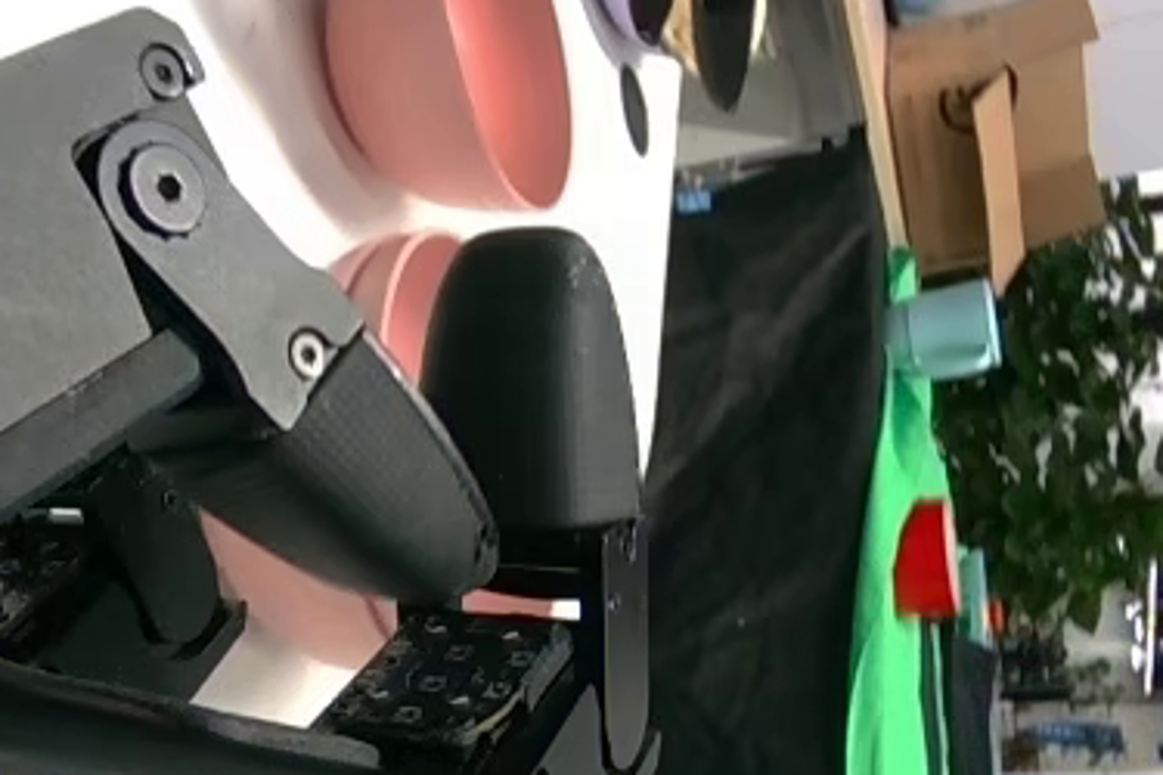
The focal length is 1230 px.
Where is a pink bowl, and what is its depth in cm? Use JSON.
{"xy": [445, 44], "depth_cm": 35.8}
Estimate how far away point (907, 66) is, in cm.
172.1
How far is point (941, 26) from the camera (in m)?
1.761
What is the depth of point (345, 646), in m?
0.318
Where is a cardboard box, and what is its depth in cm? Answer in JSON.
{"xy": [987, 85], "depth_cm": 167.7}
